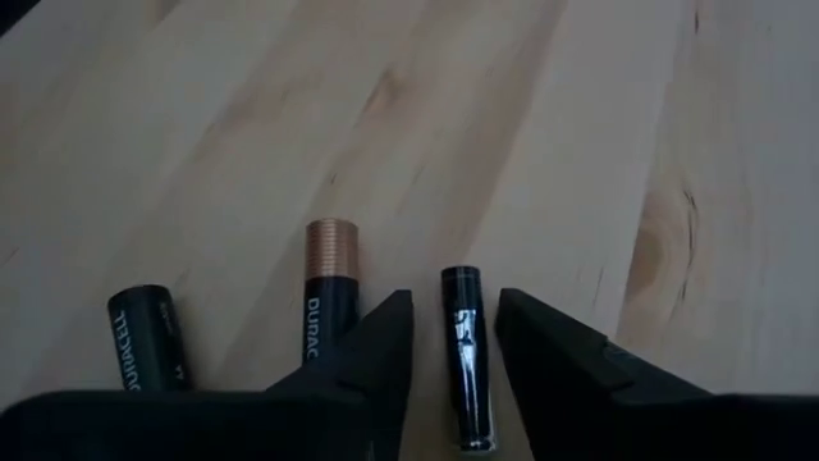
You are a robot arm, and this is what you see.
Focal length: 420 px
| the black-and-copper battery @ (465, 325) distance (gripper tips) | 1 cm |
